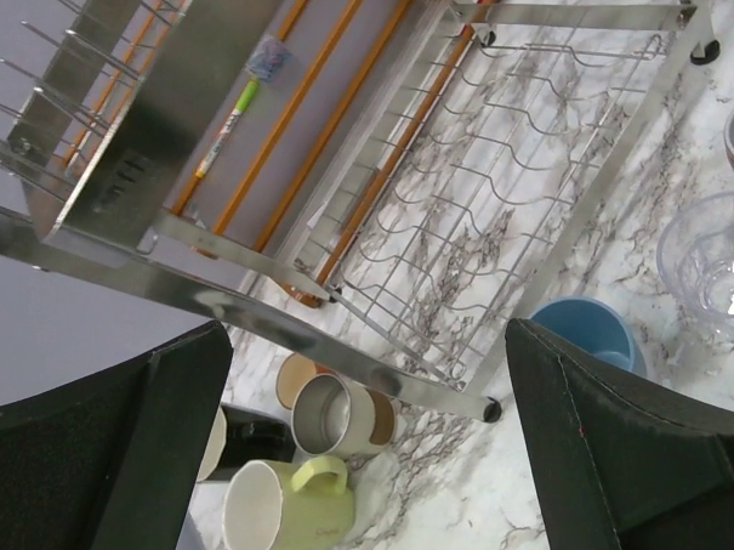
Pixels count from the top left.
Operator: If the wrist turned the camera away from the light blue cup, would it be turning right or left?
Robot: left
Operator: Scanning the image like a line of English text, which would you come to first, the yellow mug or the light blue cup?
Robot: the yellow mug
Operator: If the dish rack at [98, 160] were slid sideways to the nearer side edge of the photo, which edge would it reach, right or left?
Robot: left
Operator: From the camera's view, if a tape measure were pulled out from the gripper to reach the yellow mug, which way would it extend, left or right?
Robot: left
